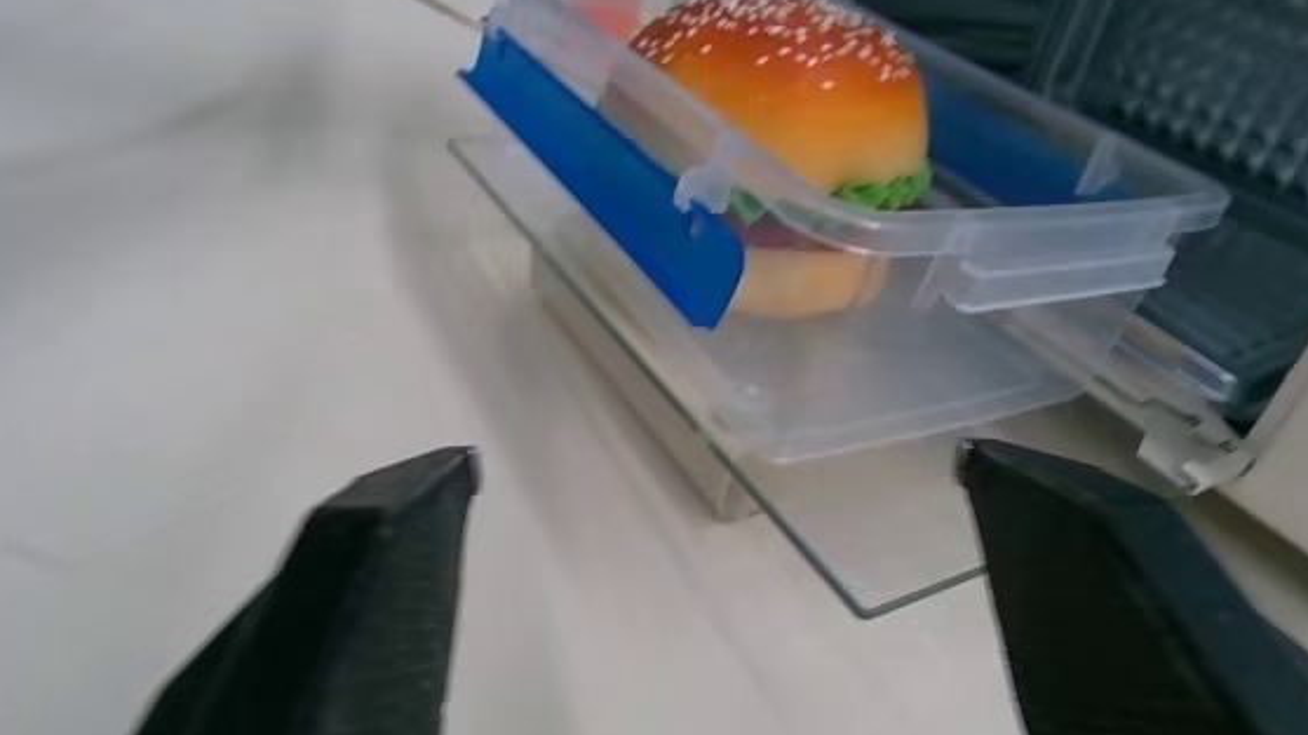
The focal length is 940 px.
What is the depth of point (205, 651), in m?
0.067
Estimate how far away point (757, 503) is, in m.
0.244
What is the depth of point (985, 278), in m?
0.199
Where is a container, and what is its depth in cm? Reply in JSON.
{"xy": [1034, 252], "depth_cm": 20.5}
